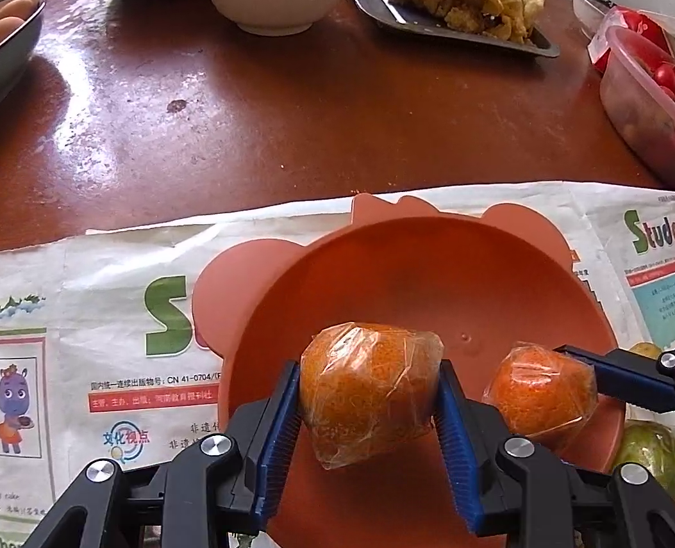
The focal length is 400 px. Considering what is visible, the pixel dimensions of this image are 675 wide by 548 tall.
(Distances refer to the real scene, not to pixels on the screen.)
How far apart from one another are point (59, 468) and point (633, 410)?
26.2cm

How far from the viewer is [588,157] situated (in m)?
0.245

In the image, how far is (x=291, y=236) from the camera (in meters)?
0.169

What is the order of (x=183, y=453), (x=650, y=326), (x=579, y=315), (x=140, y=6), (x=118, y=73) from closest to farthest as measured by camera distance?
1. (x=183, y=453)
2. (x=579, y=315)
3. (x=650, y=326)
4. (x=118, y=73)
5. (x=140, y=6)

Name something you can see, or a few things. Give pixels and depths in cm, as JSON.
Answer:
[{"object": "pink bowl", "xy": [430, 266], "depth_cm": 16.1}, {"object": "wrapped orange", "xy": [366, 394], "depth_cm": 9.3}]

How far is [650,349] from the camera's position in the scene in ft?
0.488

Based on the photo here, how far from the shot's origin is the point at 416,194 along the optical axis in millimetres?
194

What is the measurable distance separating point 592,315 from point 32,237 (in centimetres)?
26.6

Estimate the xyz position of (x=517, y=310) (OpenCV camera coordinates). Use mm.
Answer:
(79, 16, 160)

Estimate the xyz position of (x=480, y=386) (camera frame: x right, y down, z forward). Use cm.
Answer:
(5.7, 4.5, 14.8)

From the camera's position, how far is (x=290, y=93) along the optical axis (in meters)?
0.224

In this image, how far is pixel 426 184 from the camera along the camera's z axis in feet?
0.661

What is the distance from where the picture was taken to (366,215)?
15.1 cm

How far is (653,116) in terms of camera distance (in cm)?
22.0

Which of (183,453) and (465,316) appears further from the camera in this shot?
(465,316)

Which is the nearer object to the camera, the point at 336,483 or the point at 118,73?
the point at 336,483

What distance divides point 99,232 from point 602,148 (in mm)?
345

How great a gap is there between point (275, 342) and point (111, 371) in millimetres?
68
